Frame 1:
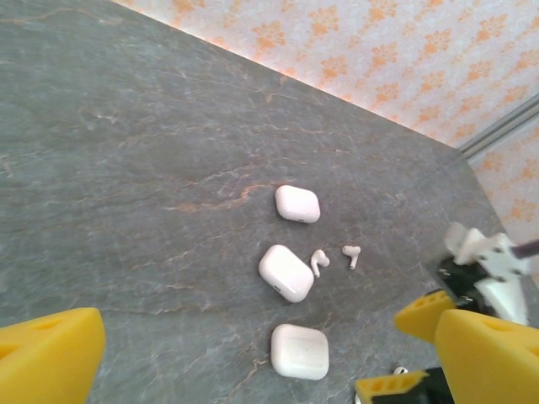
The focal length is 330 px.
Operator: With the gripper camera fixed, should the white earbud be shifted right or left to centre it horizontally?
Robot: left
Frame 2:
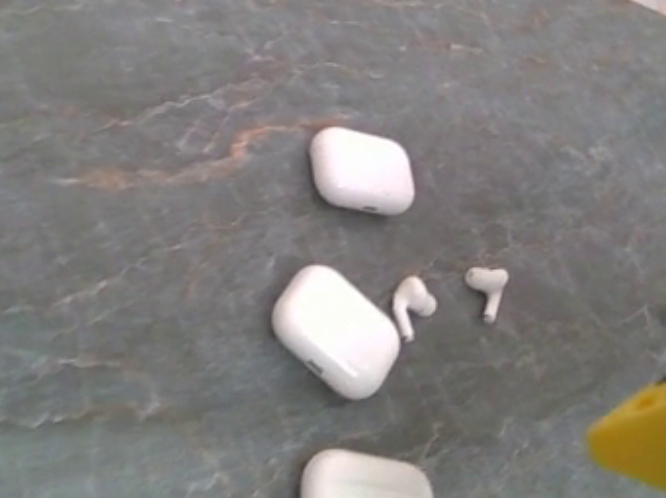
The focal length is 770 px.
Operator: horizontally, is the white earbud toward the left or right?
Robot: right
